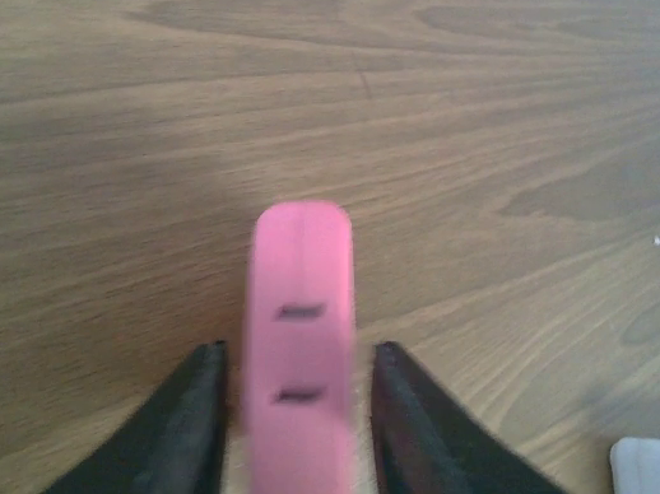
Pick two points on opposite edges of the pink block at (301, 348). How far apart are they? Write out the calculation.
Physical size ~ 1.7 cm
Edges: (245, 348), (353, 348)
Apparent size = 353 - 245 = 108 px
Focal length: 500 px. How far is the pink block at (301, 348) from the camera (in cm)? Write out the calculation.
Depth = focal length * physical size / apparent size = 500 * 1.7 / 108 = 7.9 cm
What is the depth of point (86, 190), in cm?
12.7
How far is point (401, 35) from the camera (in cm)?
20.8
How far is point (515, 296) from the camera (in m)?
0.197
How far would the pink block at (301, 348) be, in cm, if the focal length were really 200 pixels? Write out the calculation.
Depth = focal length * physical size / apparent size = 200 * 1.7 / 108 = 3.1 cm
